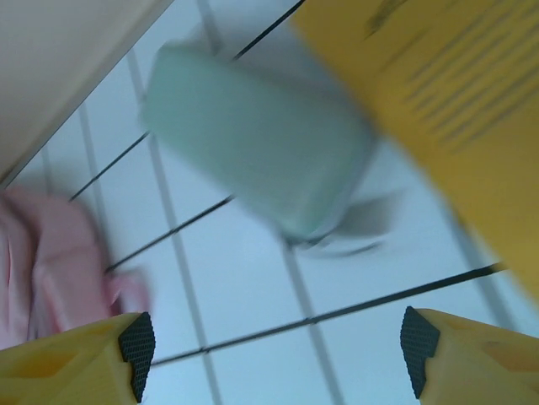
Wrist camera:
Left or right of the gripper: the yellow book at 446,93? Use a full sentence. With the gripper as reference, the yellow book at 446,93 sits to the right.
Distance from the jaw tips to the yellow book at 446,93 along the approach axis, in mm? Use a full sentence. The forward offset of the yellow book at 446,93 from the gripper's fingertips along the gripper's axis is 103 millimetres.
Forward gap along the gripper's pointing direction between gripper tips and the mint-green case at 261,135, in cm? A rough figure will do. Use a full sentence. Only counting the approach direction, the mint-green case at 261,135 is forward of the fingertip plane by 11 centimetres.
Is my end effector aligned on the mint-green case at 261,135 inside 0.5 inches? no
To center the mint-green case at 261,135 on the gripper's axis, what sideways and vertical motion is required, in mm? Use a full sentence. To center the mint-green case at 261,135 on the tool axis, the gripper moves 7 millimetres left and 25 millimetres up.
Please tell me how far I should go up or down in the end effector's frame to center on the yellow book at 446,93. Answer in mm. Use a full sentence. The gripper's vertical error to the yellow book at 446,93, expressed in its own frame, is 49 millimetres up.
